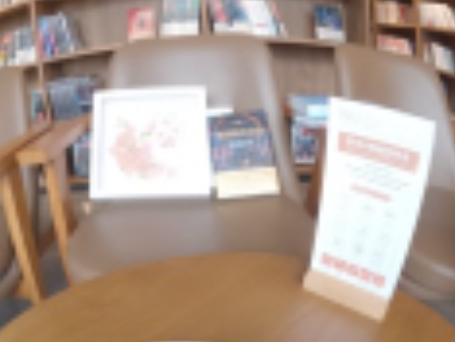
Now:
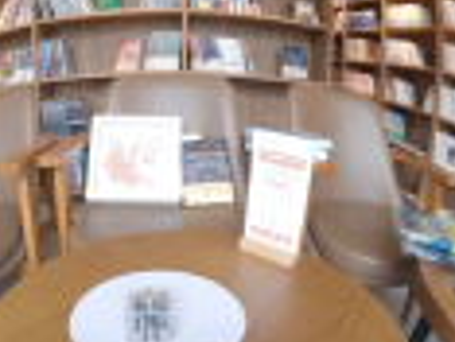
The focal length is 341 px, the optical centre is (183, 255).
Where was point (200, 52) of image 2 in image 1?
[222, 14]
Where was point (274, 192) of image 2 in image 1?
[363, 204]
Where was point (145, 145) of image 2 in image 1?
[163, 125]
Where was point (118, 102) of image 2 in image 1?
[125, 74]
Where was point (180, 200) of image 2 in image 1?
[211, 192]
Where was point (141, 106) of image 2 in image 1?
[155, 77]
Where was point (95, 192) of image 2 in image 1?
[101, 188]
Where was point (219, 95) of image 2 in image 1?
[253, 58]
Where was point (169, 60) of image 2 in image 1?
[187, 25]
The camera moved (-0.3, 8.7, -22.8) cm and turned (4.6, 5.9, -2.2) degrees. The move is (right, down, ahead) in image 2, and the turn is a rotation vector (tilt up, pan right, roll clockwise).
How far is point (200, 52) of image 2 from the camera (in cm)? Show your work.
Match in image 1: (222, 14)
Lens distortion: too large to triangulate
Estimated depth ≈ 171.4 cm
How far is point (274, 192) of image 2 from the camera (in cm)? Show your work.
Match in image 1: (363, 204)
Lens distortion: too large to triangulate
Estimated depth ≈ 55.7 cm
